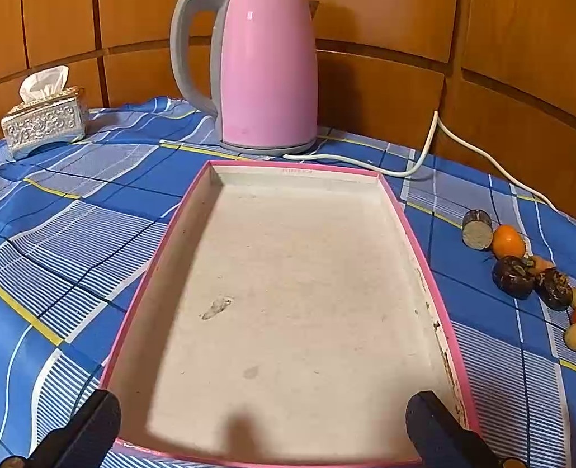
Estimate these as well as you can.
### I want to know how far pixel (279, 6) is from the camera.
14.1 inches

### I want to know how far pixel (75, 459) is from the camera.
2.4 inches

### I want to know how far pixel (393, 77) is from the camera.
20.3 inches

### I want to know how far pixel (339, 396) is from the camera.
6.8 inches

### I want to know how far pixel (457, 404) is from the camera.
6.0 inches

### I want to know how far pixel (130, 26) is from the camera.
24.5 inches

